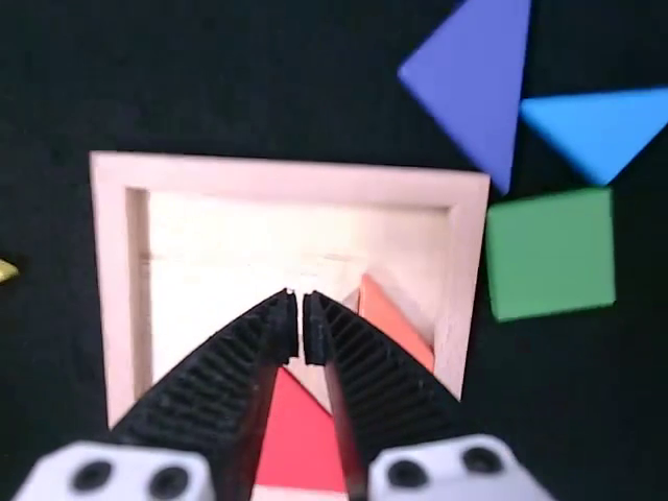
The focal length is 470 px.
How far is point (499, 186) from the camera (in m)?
0.149
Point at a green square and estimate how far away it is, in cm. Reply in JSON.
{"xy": [548, 251], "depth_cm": 14.8}
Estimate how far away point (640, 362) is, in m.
0.159
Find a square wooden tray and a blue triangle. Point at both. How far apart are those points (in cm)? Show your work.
Square wooden tray: at (291, 176), depth ≈ 14.8 cm
Blue triangle: at (606, 126), depth ≈ 13.9 cm
Difference across the image ≈ 9.4 cm
Depth difference = 14.8 − 13.9 = 0.9 cm
Straight-line distance = √(difference across the image² + depth difference²) = √(9.4² + 0.9²) = 9.4 cm
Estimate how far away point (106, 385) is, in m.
0.170
